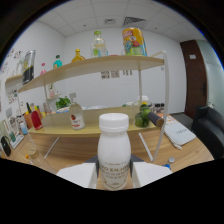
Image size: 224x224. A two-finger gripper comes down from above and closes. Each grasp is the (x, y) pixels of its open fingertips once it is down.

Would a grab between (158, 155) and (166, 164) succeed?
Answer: No

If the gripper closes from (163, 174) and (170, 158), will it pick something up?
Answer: Yes

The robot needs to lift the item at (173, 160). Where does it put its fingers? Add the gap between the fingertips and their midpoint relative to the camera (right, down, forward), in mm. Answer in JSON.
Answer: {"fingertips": [[165, 160], [173, 169]], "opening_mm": 42, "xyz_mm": [159, 145, 167]}

